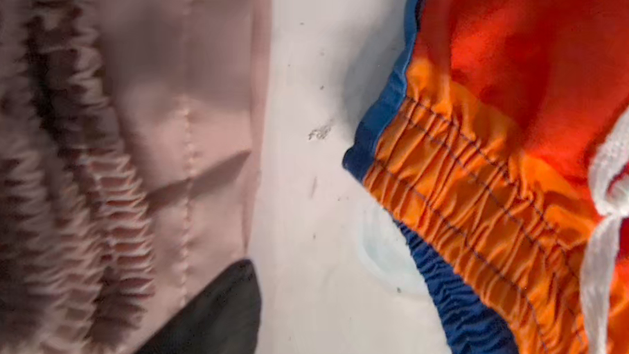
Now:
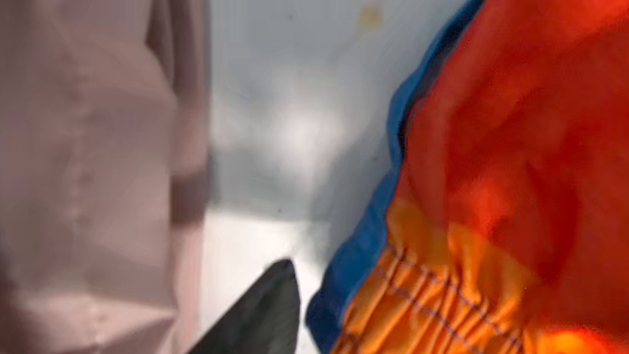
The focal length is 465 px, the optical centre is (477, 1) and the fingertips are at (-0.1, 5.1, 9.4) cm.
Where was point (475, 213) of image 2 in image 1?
[470, 79]
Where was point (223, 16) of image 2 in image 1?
out of view
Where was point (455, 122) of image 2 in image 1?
[457, 0]
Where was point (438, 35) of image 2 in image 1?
out of view
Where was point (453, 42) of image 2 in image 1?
out of view
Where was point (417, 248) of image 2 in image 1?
[429, 95]
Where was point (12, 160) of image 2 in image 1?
[143, 29]
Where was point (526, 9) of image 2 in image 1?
out of view
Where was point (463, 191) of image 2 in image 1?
[461, 59]
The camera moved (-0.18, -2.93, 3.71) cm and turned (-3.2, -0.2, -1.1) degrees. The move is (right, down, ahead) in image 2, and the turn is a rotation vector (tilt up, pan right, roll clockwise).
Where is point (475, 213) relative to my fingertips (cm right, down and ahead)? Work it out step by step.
Match in image 1: (470, 79)
Lens distortion: small
With the camera's turn undone = (470, 79) rotated by (3.2, 0.2, 1.1) degrees = (470, 52)
Disparity in y = 52 - 213 = -161 px
Pixels from centre = 52 - 1 = 51 px
Depth = (focal length * move down - pixels from centre * move ahead) / disparity = (465 * (-2.93) - 51 * 3.71) / (-161) = (-1362.45 - 189.21) / (-161) = -1551.66 / (-161) = 9.6 cm
Right of the camera: about 0.0 cm
Down from the camera: about 4.1 cm
From the fingertips = (right, down, depth) - fingertips = (0.0, 4.1, 9.6) - (-0.1, 5.1, 9.4) = (0.1, -1.0, 0.2) cm
Would the fingertips close on that exact spot? maybe
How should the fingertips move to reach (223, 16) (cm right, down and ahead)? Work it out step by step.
Match in image 1: out of view, so can't triangulate
Depth: about 9.8 cm
Right of the camera = (x - centre x) * depth / focal length = (223 - 477) * 9.8 / 465 = -5.4 cm
Down from the camera = (y - centre y) * depth / focal length = (16 - 1) * 9.8 / 465 = 0.3 cm
From the fingertips = (right, down, depth) - fingertips = (-5.4, 0.3, 9.8) - (-0.1, 5.1, 9.4) = (-5.3, -4.8, 0.4) cm
Would the fingertips close on that exact spot? no
